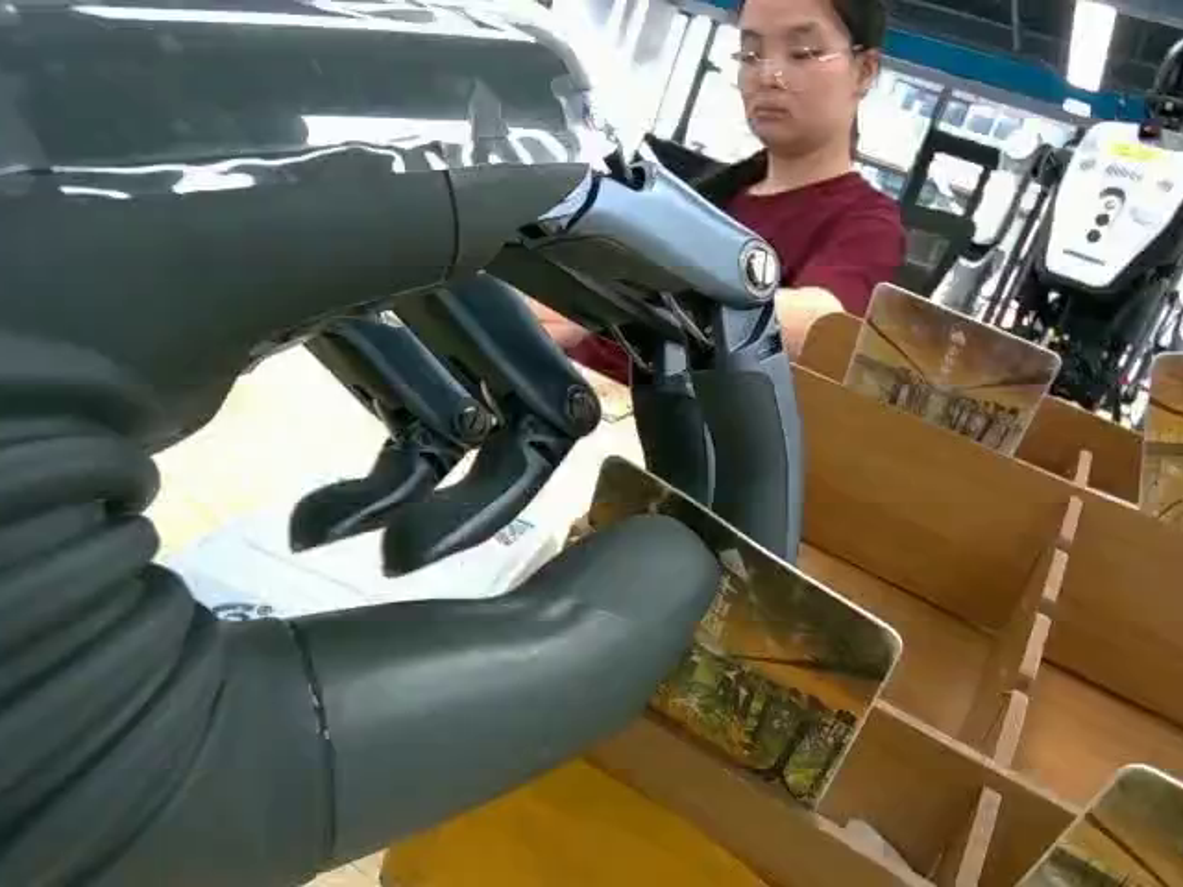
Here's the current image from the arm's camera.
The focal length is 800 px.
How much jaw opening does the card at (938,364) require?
approx. 3.2 centimeters
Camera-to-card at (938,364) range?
approx. 21.9 centimeters
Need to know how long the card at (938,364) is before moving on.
approx. 5.2 centimeters
